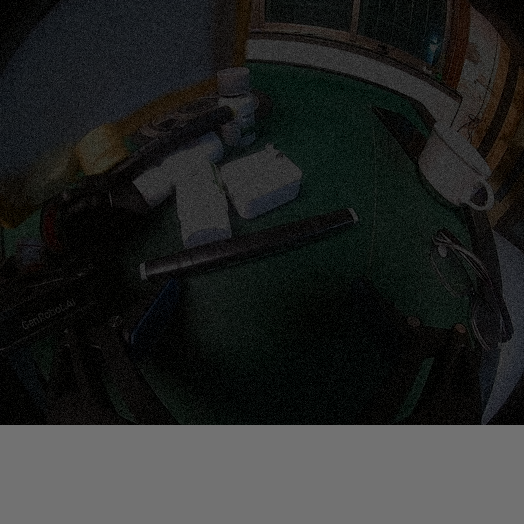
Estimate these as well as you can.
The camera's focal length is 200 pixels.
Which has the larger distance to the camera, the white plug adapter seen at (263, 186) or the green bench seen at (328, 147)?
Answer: the green bench
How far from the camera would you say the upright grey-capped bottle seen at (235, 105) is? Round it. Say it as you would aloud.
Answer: six inches
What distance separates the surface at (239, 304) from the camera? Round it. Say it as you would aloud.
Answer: four inches
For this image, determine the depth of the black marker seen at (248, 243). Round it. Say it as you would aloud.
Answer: four inches
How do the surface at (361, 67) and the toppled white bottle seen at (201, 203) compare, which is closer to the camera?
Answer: the toppled white bottle seen at (201, 203)
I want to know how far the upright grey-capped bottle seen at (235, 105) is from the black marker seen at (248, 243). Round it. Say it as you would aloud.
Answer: five inches
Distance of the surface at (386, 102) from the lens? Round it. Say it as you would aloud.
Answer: thirteen inches
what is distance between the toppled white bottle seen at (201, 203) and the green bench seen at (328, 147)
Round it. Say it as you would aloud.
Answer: six inches
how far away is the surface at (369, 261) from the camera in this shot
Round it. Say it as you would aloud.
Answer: five inches
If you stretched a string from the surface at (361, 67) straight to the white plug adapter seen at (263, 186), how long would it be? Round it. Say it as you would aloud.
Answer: twenty-five inches
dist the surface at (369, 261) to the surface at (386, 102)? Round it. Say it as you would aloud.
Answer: sixteen inches
